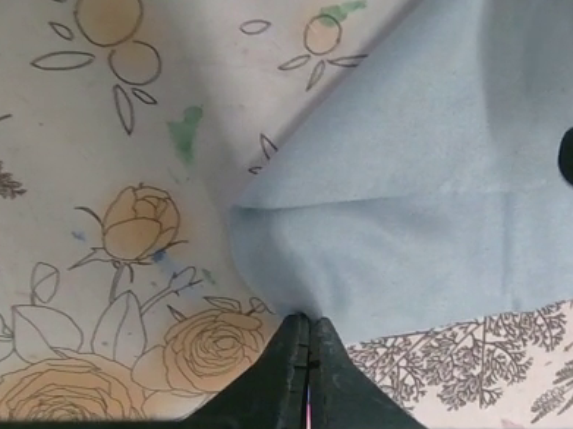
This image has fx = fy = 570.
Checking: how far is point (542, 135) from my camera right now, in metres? approximately 0.143 metres
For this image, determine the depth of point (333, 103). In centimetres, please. approximately 13.0 centimetres
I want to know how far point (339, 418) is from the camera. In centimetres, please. approximately 7.7 centimetres
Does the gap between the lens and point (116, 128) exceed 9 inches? no
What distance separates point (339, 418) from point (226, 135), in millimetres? approximately 71 millimetres
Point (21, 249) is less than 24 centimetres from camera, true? yes
